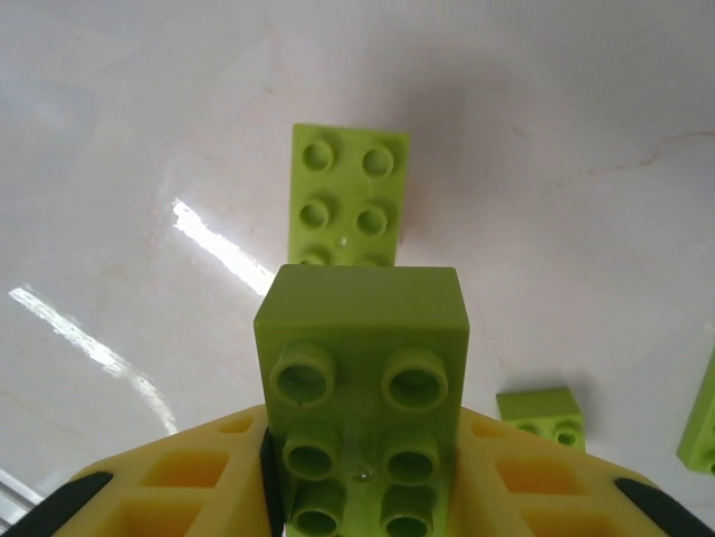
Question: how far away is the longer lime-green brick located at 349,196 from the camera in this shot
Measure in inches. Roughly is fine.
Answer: 5 inches

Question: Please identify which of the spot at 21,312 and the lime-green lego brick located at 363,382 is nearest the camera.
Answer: The lime-green lego brick located at 363,382

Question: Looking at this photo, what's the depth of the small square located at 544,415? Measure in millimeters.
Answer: 180 millimeters

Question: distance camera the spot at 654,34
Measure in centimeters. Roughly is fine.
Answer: 15 centimeters

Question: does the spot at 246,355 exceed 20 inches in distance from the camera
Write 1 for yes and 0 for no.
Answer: 0

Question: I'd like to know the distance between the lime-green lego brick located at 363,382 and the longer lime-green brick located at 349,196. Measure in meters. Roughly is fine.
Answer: 0.06 meters

